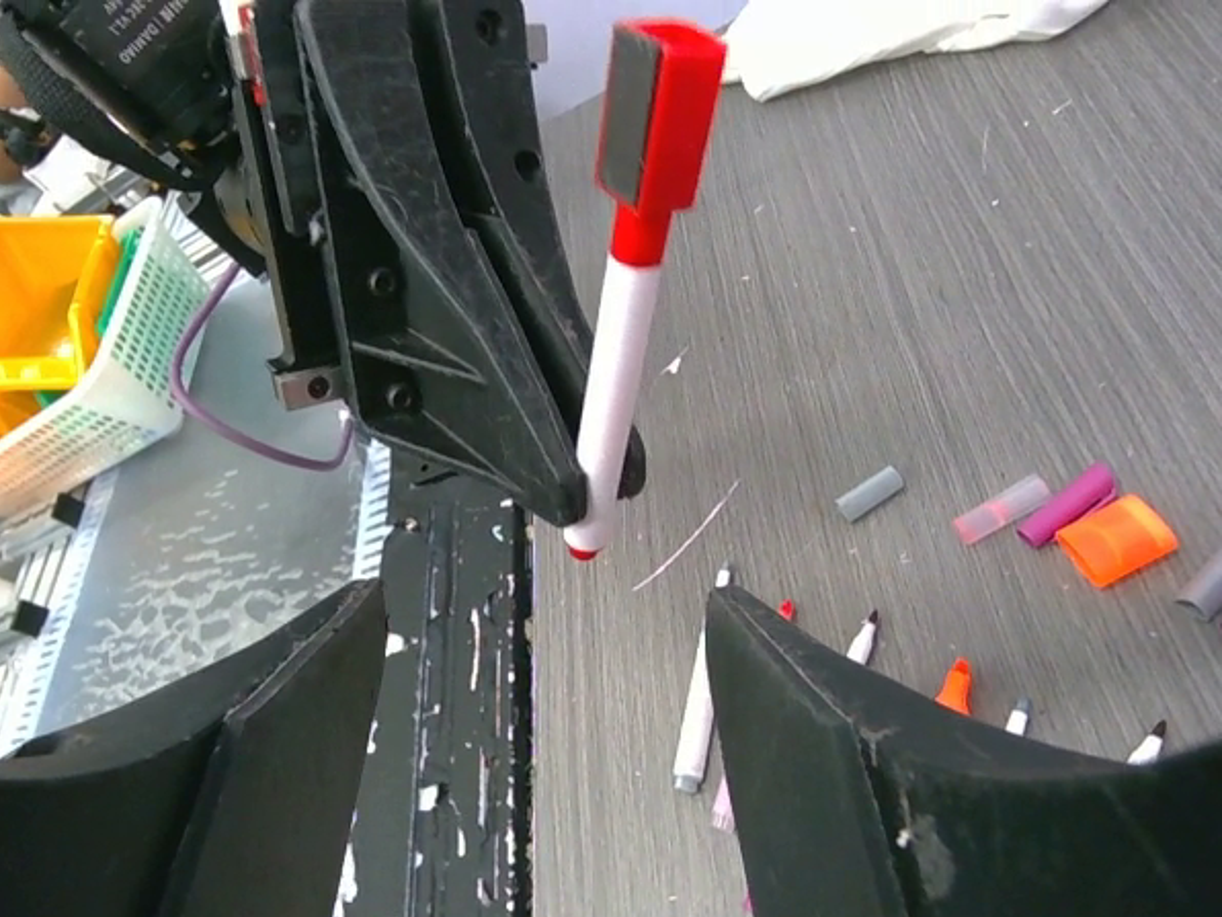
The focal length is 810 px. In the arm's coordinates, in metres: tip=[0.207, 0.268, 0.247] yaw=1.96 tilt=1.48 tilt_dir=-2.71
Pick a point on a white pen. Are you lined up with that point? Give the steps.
White pen: at (696, 729)
Going straight down, the gripper lands at: (822, 835)
Offset right in the picture ≈ -0.047 m
Offset up in the picture ≈ 0.049 m
Picture right, in the arm's axes = (cos(yaw), sin(yaw)) = (cos(1.96), sin(1.96)) = (-0.379, 0.925)
Picture up, in the arm's axes = (-sin(yaw), cos(yaw)) = (-0.925, -0.379)
Move = offset right × picture right + offset up × picture up = -0.047 × (-0.379, 0.925) + 0.049 × (-0.925, -0.379) = (-0.028, -0.062) m
New position = tip + move = (0.207, 0.268) + (-0.028, -0.062) = (0.179, 0.206) m
Length of the move = √((-0.028)² + (-0.062)²) = 0.068 m
Lined up (within 0.02 m)? 0.068 ≥ 0.02, so no
